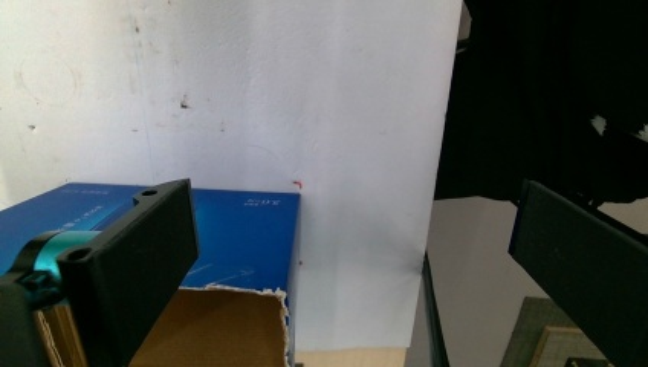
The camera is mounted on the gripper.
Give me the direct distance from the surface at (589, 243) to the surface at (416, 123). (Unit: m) Roughly 0.267 metres
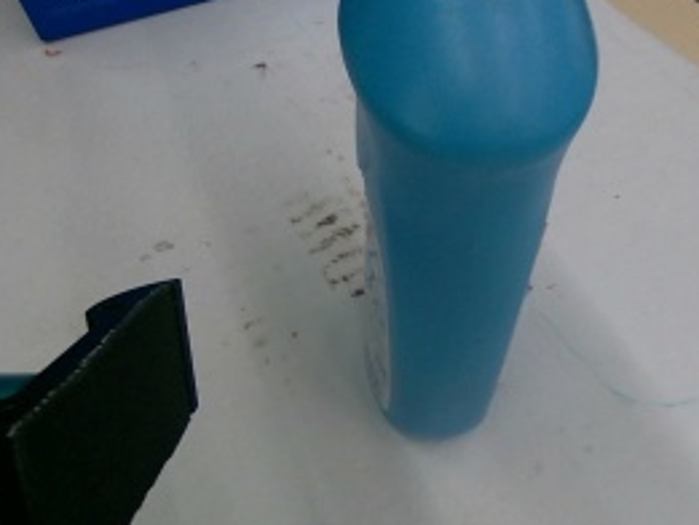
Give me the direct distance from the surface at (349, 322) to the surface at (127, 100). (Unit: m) Roughly 0.202 metres
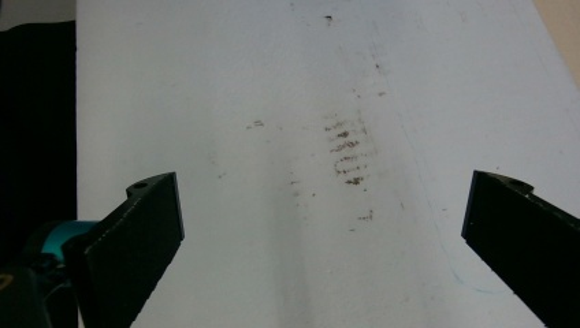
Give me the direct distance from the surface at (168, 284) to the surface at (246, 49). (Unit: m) Roughly 0.226 metres
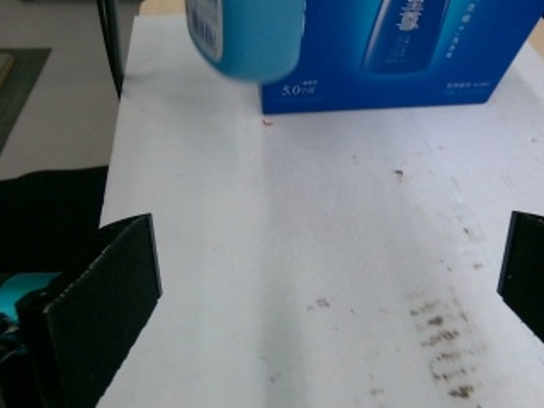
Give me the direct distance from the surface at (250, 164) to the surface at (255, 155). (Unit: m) Roughly 0.011 metres
